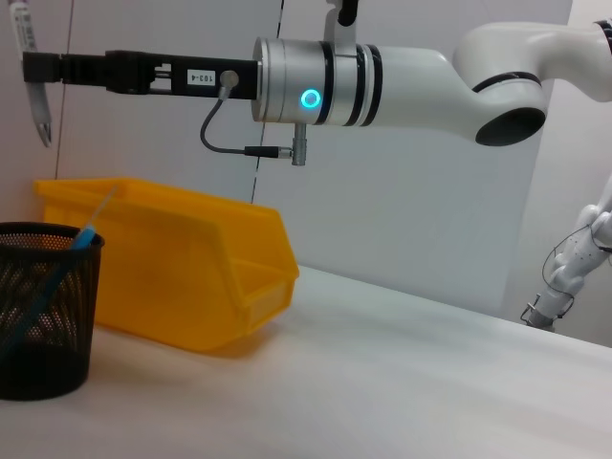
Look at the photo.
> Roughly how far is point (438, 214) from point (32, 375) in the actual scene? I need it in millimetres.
599 mm.
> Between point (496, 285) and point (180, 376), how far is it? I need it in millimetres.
520 mm.
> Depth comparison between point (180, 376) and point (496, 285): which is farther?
Point (496, 285).
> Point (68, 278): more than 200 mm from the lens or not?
Yes.
